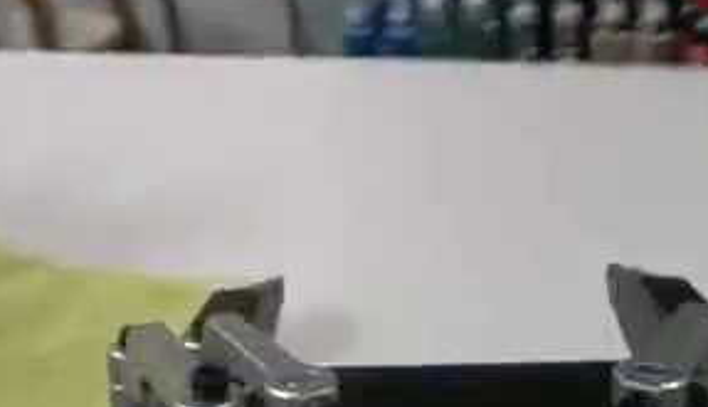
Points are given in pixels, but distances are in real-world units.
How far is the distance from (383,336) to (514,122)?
212mm

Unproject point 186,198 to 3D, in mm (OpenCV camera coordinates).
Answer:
(-97, -4, 492)

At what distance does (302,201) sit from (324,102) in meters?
0.129

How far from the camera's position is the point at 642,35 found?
125.3cm

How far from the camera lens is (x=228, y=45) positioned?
2194 mm

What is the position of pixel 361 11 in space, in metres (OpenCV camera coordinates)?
(0.015, -0.341, 1.427)

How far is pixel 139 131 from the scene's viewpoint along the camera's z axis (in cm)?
57.6

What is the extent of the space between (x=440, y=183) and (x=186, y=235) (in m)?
0.144

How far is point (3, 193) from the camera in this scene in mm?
520

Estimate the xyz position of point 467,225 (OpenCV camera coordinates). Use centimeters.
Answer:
(6.1, 1.1, 43.5)

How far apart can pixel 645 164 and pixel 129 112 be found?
36.4 cm

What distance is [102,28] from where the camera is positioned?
172.4cm

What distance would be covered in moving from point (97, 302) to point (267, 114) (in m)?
0.203

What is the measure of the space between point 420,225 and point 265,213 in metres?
0.090

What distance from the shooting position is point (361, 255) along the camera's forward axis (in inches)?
16.64

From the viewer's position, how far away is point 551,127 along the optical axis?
0.516 meters

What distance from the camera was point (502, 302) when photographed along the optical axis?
0.379 m

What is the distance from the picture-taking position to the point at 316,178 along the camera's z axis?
49.4cm
